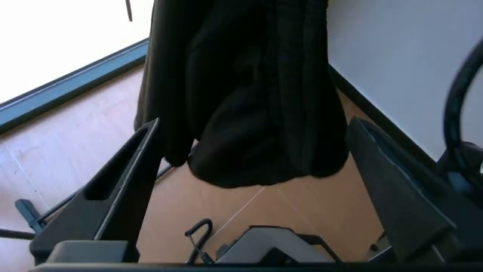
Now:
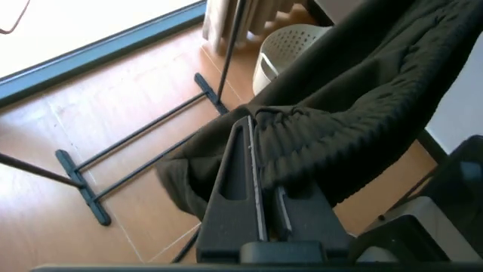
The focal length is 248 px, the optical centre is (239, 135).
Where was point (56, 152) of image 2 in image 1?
[17, 202]
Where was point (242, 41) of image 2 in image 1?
hidden
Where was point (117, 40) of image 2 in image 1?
[83, 75]
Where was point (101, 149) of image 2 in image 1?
[70, 193]
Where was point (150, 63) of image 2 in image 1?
[120, 95]
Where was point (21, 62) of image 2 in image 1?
out of view
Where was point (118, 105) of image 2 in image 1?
[88, 142]
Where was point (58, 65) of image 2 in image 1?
[17, 106]
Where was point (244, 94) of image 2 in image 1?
hidden
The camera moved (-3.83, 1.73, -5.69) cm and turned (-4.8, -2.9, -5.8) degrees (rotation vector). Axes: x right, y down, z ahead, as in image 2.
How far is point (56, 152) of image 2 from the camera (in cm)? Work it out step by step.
Match in image 1: (17, 202)
Lens distortion: small
Without the rotation = (17, 202) rotated by (4.8, 2.9, 5.8) degrees = (37, 157)
Shift in x = 37 - 56 = -19 px
Pixels from centre = 37 - 239 = -202 px
Depth = (focal length * move right - pixels from centre * move ahead) / shift = (248 * (-3.83) - (-202) * (-5.69)) / (-19) = (-949.84 - 1149.38) / (-19) = -2099.22 / (-19) = 110.5 cm
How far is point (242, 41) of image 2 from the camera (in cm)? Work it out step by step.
Match in image 1: hidden, so can't triangulate
Depth by eye ~ 139.9 cm
